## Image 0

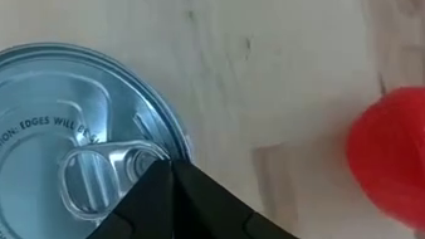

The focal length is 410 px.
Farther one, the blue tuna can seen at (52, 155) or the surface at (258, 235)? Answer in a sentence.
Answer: Of the pair the blue tuna can seen at (52, 155) and the surface at (258, 235), the one farther out is the blue tuna can seen at (52, 155).
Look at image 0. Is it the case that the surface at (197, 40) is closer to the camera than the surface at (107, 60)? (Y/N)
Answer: N.
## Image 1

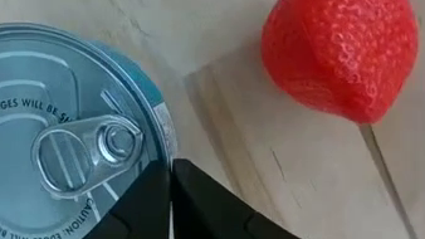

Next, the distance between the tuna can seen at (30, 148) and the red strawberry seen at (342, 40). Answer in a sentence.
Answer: The segment joining the tuna can seen at (30, 148) and the red strawberry seen at (342, 40) has a length of 84 mm.
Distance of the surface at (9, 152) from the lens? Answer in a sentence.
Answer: Looking through the camera, the surface at (9, 152) is about 108 mm away.
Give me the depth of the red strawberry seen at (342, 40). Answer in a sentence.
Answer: The photo places the red strawberry seen at (342, 40) at a depth of 98 mm.
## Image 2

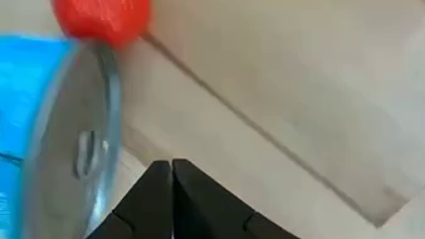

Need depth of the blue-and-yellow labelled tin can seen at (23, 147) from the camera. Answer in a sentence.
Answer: Along the camera's viewing axis, the blue-and-yellow labelled tin can seen at (23, 147) is 98 mm out.
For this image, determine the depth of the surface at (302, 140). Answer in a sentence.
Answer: Seen from the camera, the surface at (302, 140) lies at a depth of 179 mm.
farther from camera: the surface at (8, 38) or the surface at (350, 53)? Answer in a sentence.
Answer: Of the surface at (8, 38) and the surface at (350, 53), the one farther from the camera is the surface at (350, 53).
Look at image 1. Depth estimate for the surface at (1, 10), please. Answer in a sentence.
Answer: The z-distance from the camera to the surface at (1, 10) is 134 mm.
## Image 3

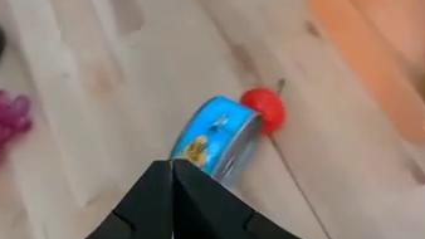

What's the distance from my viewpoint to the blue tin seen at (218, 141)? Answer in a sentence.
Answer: The blue tin seen at (218, 141) appears at a camera distance of 271 mm.
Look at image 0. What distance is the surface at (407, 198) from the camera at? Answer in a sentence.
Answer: From where the picture was taken, the surface at (407, 198) is about 110 mm away.
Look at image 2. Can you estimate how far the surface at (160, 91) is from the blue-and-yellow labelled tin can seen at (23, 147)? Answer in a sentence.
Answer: The estimated distance from the surface at (160, 91) to the blue-and-yellow labelled tin can seen at (23, 147) is 86 mm.
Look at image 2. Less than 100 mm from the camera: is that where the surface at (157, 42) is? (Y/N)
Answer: N.
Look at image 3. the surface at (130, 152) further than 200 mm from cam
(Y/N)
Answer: Y.
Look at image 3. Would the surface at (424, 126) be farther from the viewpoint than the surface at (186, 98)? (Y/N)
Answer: N.
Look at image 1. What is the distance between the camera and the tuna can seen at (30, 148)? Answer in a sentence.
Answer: From the lens, the tuna can seen at (30, 148) is about 108 mm away.
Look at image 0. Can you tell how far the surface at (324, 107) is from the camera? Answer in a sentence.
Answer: The camera is separated from the surface at (324, 107) by 141 mm.
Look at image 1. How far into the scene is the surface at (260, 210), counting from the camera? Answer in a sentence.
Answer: The distance between the camera and the surface at (260, 210) comes out to 141 mm.
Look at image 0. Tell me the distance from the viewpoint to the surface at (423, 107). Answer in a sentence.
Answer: From where the picture was taken, the surface at (423, 107) is about 114 mm away.
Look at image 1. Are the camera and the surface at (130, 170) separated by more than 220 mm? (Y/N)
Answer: N.
